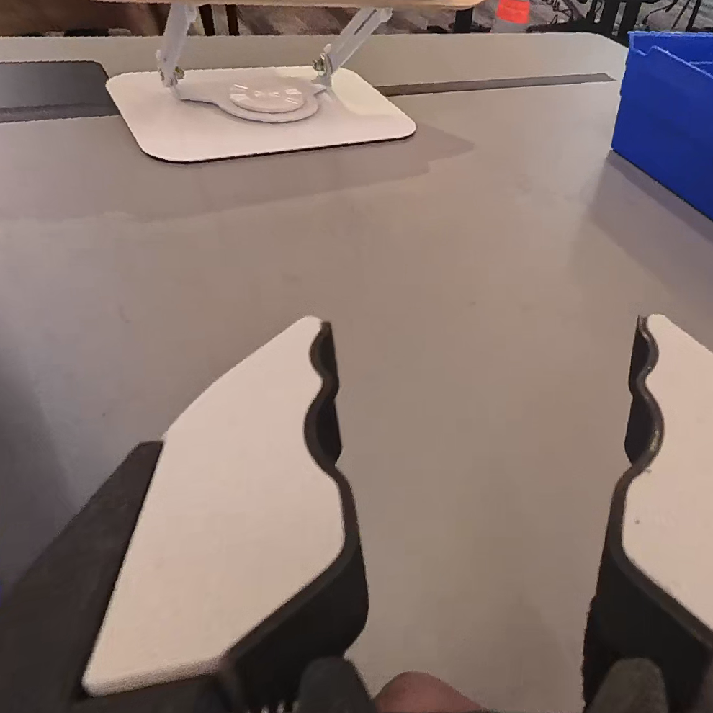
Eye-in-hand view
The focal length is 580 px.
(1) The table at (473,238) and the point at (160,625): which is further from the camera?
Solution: The table at (473,238)
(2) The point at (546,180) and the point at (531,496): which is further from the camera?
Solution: The point at (546,180)
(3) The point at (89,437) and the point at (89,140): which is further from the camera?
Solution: The point at (89,140)
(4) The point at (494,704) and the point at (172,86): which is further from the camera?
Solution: The point at (172,86)
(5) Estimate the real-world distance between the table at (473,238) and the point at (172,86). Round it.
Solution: 29 cm
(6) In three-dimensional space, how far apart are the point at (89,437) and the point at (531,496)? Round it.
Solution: 19 cm
